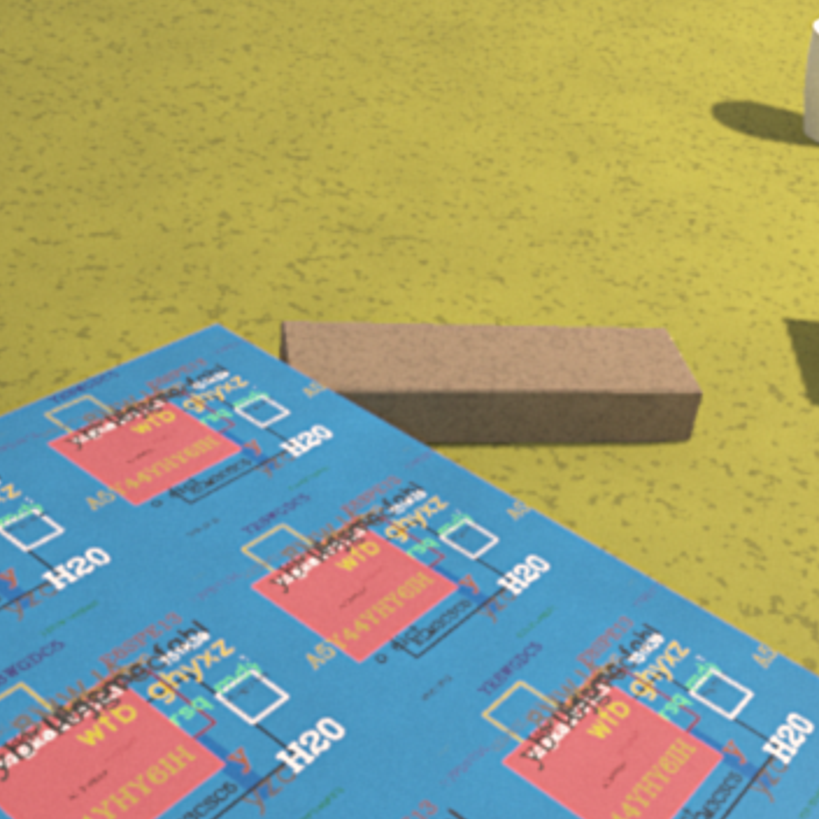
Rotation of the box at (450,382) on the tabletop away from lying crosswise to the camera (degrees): 8
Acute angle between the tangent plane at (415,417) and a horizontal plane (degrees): 90
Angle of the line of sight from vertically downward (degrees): 56
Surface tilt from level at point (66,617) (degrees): 0
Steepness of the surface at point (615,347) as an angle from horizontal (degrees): 0
